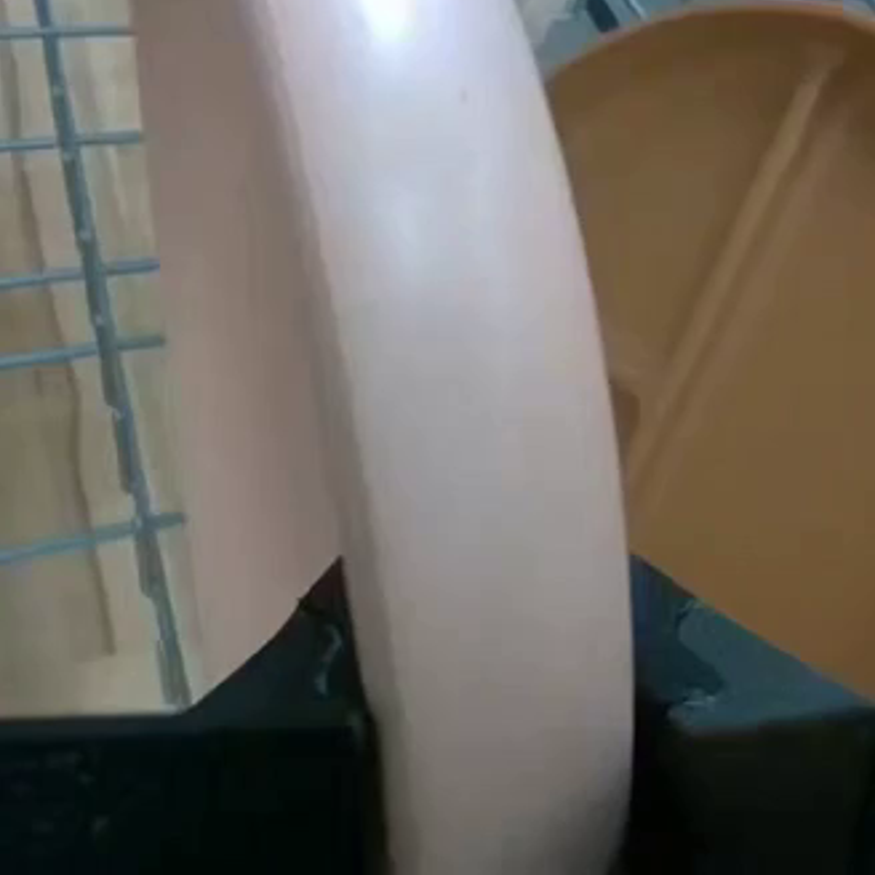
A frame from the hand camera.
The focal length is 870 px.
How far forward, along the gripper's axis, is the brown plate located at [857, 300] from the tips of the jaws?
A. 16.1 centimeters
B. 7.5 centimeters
B
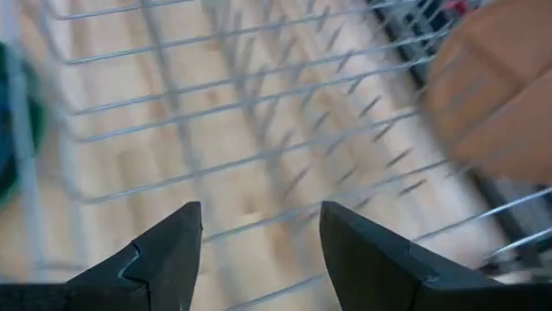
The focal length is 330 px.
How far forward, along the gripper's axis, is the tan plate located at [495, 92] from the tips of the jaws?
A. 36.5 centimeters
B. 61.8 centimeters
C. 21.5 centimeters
C
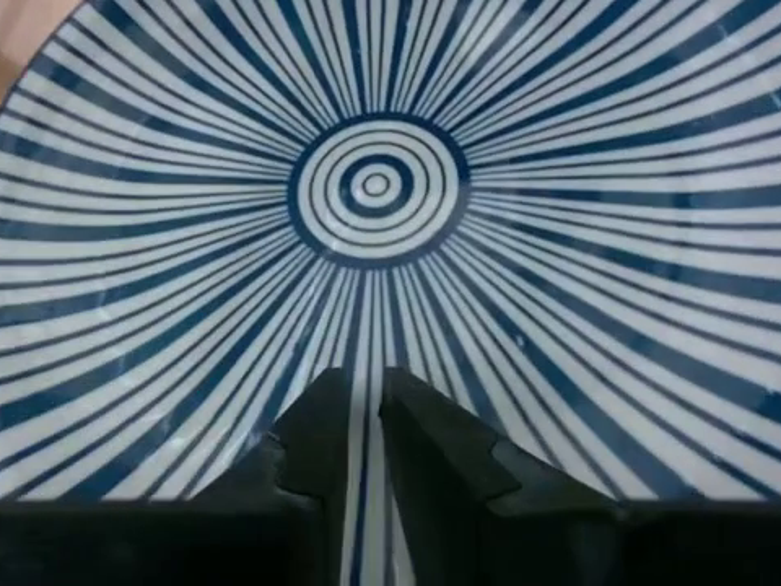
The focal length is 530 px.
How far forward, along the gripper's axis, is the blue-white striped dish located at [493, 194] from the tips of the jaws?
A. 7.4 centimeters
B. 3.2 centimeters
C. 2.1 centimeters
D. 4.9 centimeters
B
